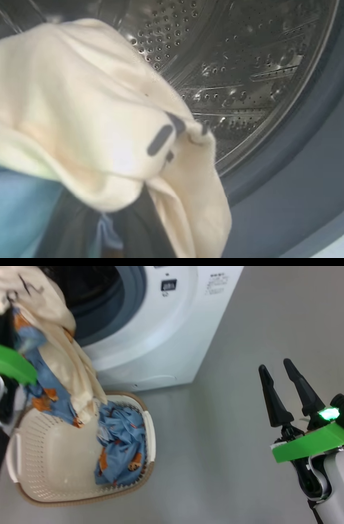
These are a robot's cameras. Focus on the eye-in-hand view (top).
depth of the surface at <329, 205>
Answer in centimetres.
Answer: The surface at <329, 205> sits about 18.8 centimetres away.
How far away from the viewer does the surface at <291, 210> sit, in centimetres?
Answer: The depth is 20.4 centimetres.
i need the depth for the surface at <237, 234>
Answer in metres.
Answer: It's 0.224 metres away.
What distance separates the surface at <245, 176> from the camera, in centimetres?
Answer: Maybe 23.1 centimetres.
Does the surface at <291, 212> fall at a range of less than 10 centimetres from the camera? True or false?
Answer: False
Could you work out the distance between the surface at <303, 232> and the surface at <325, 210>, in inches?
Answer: Close to 0.8 inches.
